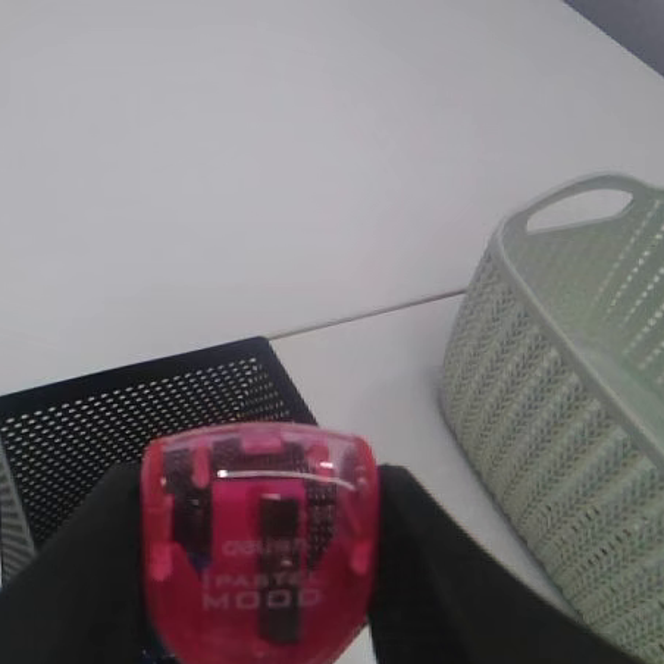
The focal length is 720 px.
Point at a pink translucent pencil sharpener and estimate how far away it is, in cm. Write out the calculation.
Position in the image: (263, 510)
Opposite edges: (144, 556), (375, 556)
Span in the image = 375 - 144 = 231 px
Actual span ≈ 3.4 cm
Distance from the camera = focal length × actual span / span in the image = 720 × 3.4 / 231 = 10.6 cm
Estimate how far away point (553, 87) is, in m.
0.594
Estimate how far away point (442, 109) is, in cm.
52.7
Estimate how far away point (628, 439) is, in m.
0.225
